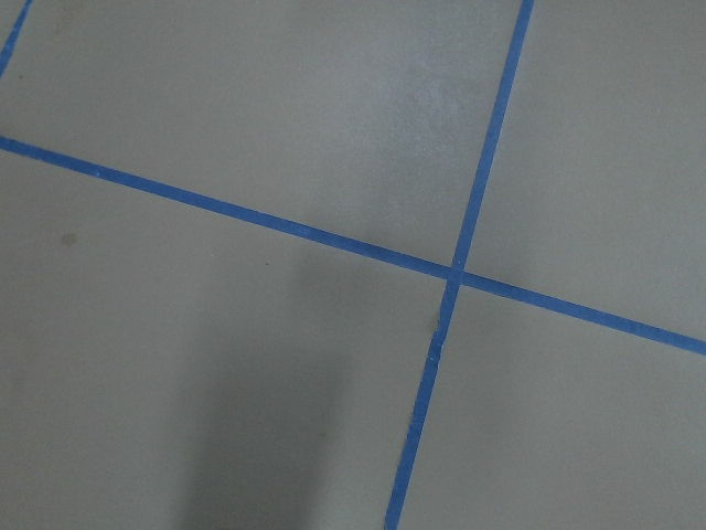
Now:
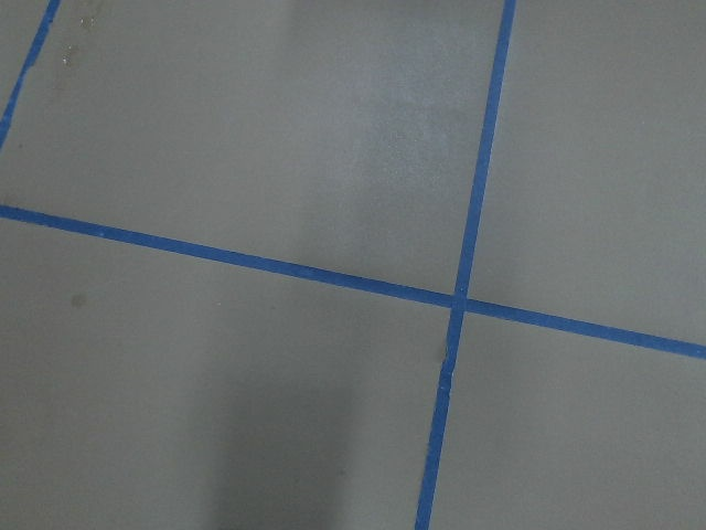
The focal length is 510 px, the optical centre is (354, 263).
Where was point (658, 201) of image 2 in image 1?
[664, 191]
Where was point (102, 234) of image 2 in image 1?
[98, 174]
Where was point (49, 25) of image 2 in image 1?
out of view
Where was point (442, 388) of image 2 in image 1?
[431, 358]
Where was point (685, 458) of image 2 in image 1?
[666, 448]
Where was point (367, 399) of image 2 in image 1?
[355, 363]
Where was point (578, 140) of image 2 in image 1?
[591, 123]
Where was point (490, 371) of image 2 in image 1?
[480, 346]
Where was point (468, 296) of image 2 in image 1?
[465, 269]
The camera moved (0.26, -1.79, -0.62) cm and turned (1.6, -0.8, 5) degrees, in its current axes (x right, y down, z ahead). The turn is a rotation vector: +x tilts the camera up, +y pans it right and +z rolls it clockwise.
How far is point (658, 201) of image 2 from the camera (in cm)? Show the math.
Match in image 1: (664, 191)
Lens distortion: small
Corrected for the turn = (664, 191) rotated by (-1.6, 0.8, -5) degrees = (666, 178)
Shift in y = 178 − 201 = -23 px
Pixels from centre = 178 − 263 = -85 px
Depth = (focal length × move down − pixels from centre × move ahead) ÷ shift = (510 × (-1.79) − (-85) × (-0.62)) ÷ (-23) = (-912.9 − 52.7) ÷ (-23) = -965.6 ÷ (-23) = 42.0 cm
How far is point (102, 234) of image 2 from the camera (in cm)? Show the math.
Match in image 1: (98, 174)
Lens distortion: small
Corrected for the turn = (98, 174) rotated by (-1.6, 0.8, -5) degrees = (102, 211)
Shift in y = 211 − 234 = -23 px
Pixels from centre = 211 − 263 = -52 px
Depth = (focal length × move down − pixels from centre × move ahead) ÷ shift = (510 × (-1.79) − (-52) × (-0.62)) ÷ (-23) = (-912.9 − 32.24) ÷ (-23) = -945.14 ÷ (-23) = 41.1 cm
